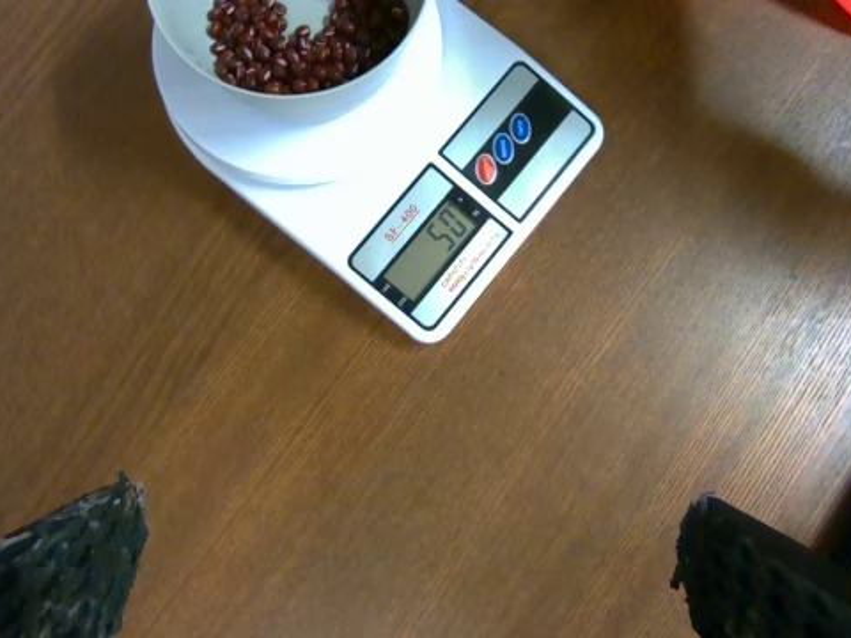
Q: From the wrist camera, does the bowl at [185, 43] show up left or right of the gripper? Reply in plain English.
A: Left!
Q: How far are the tips of the gripper jaws from the scale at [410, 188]? A rough figure will do. Reply in plain English.
A: About 22 centimetres.
Q: Operator here: in the gripper camera, should I jog up or down to aim at the bowl? Reply in plain English.
A: Shift up, then it points at the bowl.
Q: How far in the gripper's pointing direction does the bowl lie beyond the fingertips? A rough figure will do. Reply in plain English.
A: 20 centimetres or so.
